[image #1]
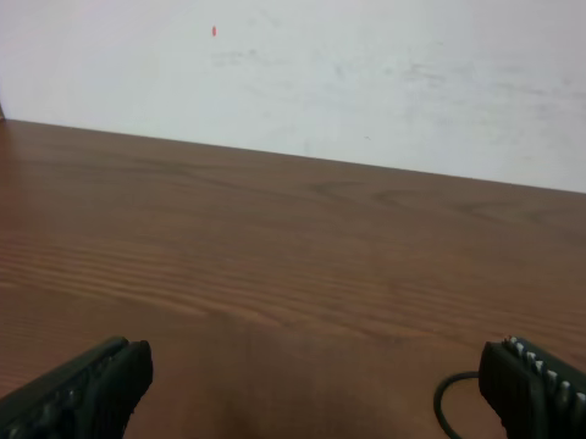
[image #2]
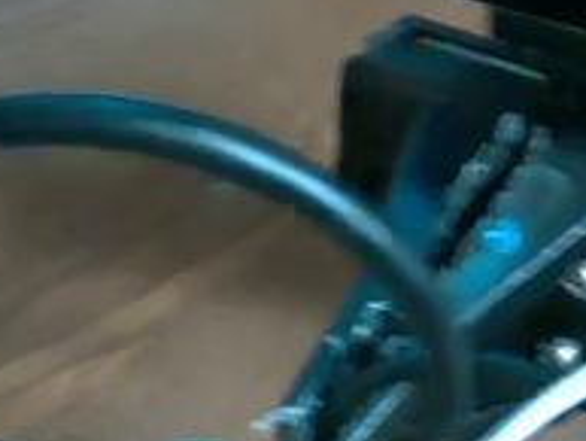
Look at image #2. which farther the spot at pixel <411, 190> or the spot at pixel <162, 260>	spot at pixel <162, 260>
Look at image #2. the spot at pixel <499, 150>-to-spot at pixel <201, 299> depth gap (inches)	12.0
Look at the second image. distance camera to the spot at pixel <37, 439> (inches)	16.6
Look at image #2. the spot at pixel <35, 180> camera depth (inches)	20.0
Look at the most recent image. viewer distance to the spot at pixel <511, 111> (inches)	8.3
